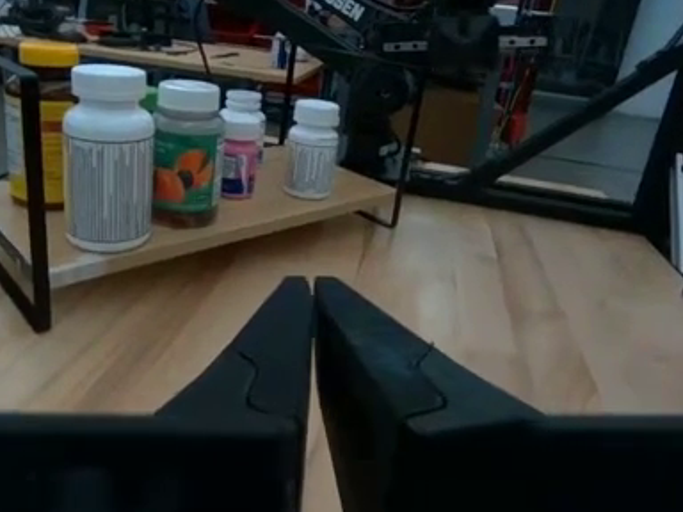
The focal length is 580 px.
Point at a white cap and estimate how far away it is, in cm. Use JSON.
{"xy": [111, 84], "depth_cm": 38.5}
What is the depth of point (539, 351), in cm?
44.8
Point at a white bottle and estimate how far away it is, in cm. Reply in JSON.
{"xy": [107, 125], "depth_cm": 39.0}
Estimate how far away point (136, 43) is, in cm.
243.9
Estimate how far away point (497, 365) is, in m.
0.43
